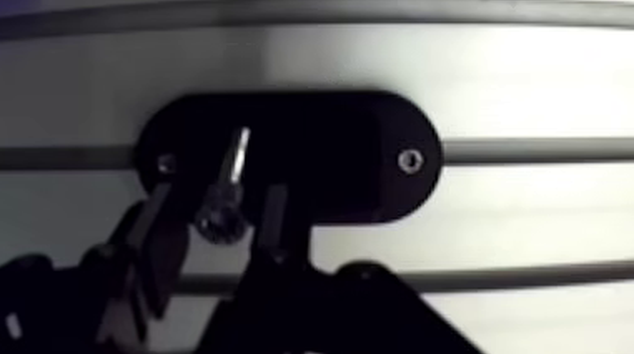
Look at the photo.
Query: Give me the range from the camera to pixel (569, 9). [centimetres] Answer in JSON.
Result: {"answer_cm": 21.1}
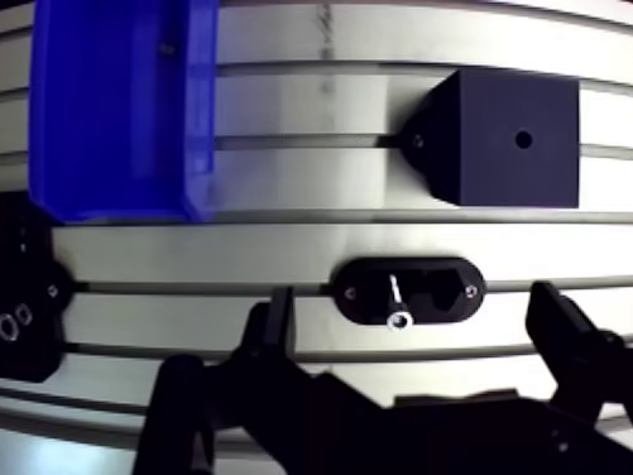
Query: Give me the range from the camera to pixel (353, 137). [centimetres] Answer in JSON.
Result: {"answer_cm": 32.1}
